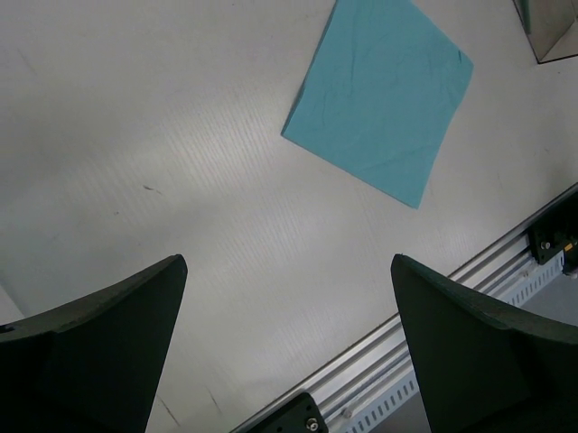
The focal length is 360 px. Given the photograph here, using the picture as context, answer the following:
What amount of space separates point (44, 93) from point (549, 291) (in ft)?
2.389

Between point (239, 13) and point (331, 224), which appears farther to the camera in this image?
point (331, 224)

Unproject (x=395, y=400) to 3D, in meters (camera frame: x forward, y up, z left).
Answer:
(0.467, -0.236, -0.138)

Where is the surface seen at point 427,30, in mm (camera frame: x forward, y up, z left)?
(401, 220, -156)

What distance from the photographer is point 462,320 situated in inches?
3.52

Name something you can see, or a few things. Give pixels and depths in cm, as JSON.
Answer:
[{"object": "metal rail", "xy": [506, 266], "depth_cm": 52.7}]

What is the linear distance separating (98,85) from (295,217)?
0.210 meters

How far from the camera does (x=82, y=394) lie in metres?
0.078

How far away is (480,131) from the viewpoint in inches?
18.20

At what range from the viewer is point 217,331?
354 millimetres

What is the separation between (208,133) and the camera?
320 millimetres

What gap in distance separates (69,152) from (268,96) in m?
0.178

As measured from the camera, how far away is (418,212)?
0.439 metres

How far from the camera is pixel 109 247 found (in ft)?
0.989

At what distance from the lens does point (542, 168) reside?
20.84 inches

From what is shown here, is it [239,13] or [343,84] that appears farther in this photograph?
[343,84]

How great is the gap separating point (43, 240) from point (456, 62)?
472 millimetres

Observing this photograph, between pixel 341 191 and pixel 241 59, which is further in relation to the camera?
pixel 341 191
